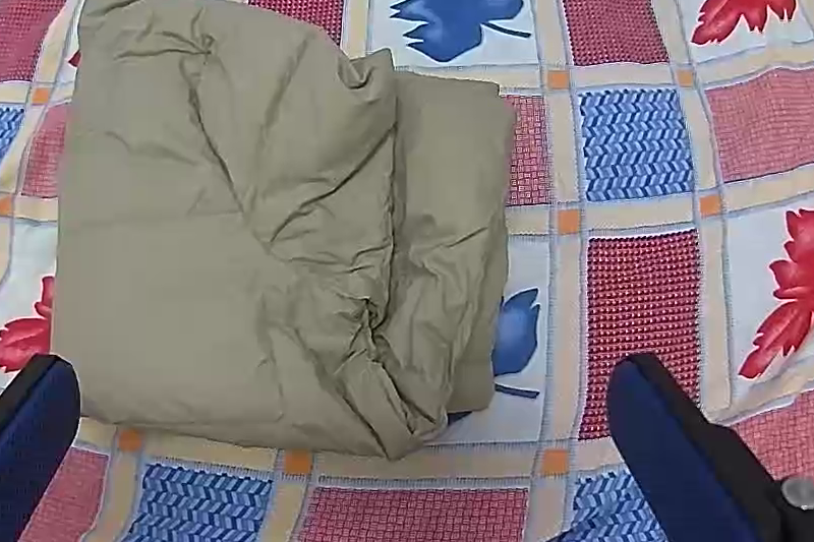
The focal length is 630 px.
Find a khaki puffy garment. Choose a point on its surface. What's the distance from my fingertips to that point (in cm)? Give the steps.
Where the fingertips would meet: at (346, 356), depth ≈ 12.9 cm
Khaki puffy garment: at (266, 222), depth ≈ 36.6 cm
Forward = object depth − fingertip depth = 36.6 − 12.9 = 23.7 cm
Right of the fingertips ≈ -4.5 cm
Down from the fingertips ≈ -1.4 cm
Distance = √(forward² + right² + down²) = √(23.7² + (-4.5)² + (-1.4)²) = 24.2 cm
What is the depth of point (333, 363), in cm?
35.0
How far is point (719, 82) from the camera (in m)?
0.477
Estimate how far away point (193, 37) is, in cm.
41.8
